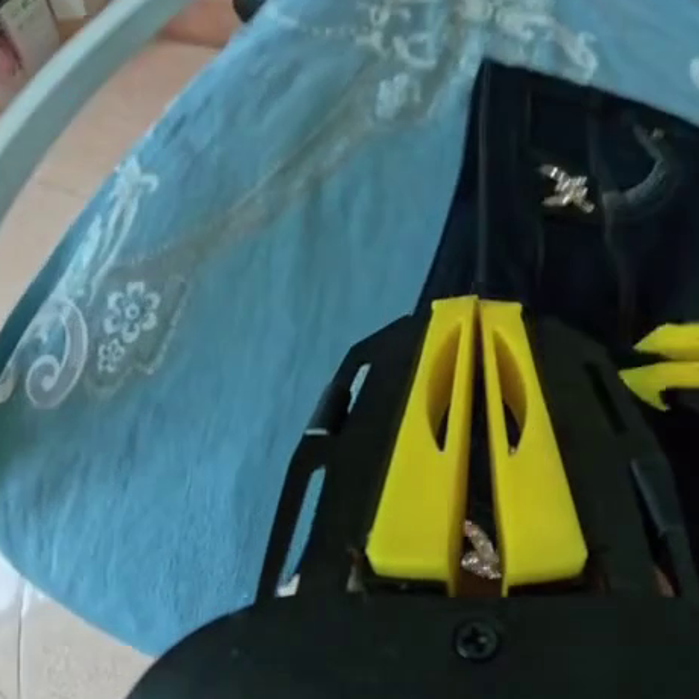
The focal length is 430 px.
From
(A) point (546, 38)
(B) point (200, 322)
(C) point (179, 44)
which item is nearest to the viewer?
(B) point (200, 322)

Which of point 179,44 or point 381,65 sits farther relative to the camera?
point 179,44

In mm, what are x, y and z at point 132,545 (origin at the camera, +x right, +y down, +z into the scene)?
(-167, 140, 285)

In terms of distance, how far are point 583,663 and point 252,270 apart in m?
0.34

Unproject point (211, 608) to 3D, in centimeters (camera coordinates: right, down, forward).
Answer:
(-10.7, 17.8, 26.9)

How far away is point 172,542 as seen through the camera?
0.28 m

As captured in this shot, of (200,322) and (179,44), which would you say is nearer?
(200,322)

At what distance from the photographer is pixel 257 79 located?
0.41 meters

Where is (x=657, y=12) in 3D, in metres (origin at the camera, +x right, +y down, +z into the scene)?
(0.530, -0.647, 0.489)

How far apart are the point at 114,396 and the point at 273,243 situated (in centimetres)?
17.7

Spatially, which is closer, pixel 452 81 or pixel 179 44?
pixel 452 81

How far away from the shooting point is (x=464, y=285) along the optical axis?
1.079 ft

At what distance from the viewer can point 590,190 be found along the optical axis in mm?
362

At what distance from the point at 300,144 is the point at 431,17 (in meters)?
0.29

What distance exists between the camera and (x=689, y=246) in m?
0.35

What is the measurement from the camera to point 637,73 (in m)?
0.44

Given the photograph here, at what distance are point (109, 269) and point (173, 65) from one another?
70.55 inches

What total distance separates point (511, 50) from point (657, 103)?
228 millimetres

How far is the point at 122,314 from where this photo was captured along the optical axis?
338 mm

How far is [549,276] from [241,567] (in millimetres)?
333

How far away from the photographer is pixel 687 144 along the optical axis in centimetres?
39.0

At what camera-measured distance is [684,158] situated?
0.38 meters

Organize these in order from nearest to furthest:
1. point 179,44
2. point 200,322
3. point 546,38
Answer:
point 200,322 → point 546,38 → point 179,44
